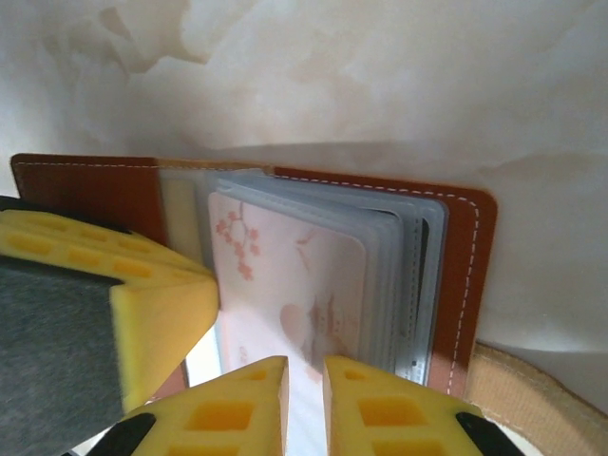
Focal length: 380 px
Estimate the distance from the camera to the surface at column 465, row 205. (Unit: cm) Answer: around 8.3 centimeters
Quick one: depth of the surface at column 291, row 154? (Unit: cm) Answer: around 10.5 centimeters
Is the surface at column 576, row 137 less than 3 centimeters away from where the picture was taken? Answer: nope
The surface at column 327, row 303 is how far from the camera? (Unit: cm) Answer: around 9.5 centimeters
